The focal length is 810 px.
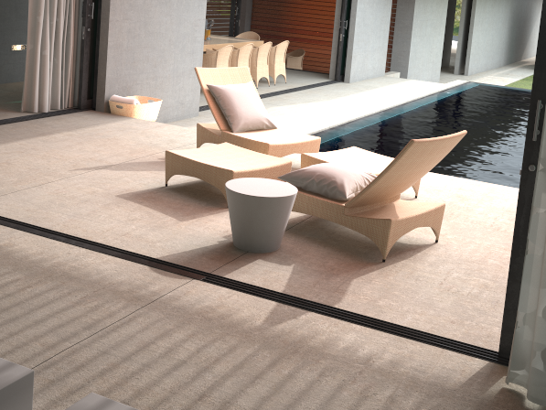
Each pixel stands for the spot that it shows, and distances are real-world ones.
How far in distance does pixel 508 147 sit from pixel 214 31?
954 centimetres

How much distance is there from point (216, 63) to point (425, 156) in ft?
27.6

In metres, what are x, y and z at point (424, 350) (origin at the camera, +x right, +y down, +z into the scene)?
(0.73, 0.70, 4.07)

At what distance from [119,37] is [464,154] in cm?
465

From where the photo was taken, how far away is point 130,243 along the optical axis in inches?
206

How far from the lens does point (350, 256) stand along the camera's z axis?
5361mm

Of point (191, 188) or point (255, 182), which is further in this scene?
point (191, 188)

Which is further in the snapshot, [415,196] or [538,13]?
[538,13]

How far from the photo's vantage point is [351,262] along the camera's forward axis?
526cm

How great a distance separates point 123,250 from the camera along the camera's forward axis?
16.5 ft

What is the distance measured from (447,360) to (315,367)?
0.67 metres

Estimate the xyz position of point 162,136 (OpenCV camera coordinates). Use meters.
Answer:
(-1.17, -0.71, 8.50)

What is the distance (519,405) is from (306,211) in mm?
2326

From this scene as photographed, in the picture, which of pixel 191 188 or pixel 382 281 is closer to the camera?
pixel 382 281

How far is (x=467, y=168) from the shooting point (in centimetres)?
971

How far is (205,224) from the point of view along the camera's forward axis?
5745mm

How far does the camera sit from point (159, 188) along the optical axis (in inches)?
257

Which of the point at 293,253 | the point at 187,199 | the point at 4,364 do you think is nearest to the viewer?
the point at 4,364

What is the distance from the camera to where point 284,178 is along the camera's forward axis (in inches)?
227

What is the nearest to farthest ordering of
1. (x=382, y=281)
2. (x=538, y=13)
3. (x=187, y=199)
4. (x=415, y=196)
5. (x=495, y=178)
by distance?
(x=382, y=281) < (x=187, y=199) < (x=415, y=196) < (x=495, y=178) < (x=538, y=13)

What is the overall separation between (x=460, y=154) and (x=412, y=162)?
18.0 feet

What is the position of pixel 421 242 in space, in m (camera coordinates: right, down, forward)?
(1.04, 0.25, 5.79)

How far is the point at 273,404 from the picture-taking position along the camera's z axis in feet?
11.4
